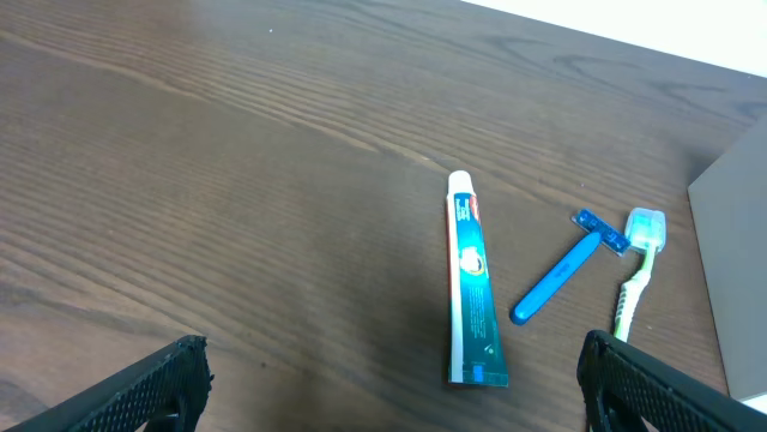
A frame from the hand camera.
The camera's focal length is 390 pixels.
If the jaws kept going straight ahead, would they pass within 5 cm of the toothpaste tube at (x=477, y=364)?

no

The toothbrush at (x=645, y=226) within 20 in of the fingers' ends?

yes

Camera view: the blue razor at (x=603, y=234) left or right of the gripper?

right

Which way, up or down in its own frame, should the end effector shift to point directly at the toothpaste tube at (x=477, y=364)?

down

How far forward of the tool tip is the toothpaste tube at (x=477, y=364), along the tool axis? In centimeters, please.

8.2

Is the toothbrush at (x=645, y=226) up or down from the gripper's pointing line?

down

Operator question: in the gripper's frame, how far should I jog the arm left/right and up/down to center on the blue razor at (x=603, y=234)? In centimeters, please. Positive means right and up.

[15.6, -6.2]

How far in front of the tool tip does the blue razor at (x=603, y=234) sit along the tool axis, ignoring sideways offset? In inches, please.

6.9

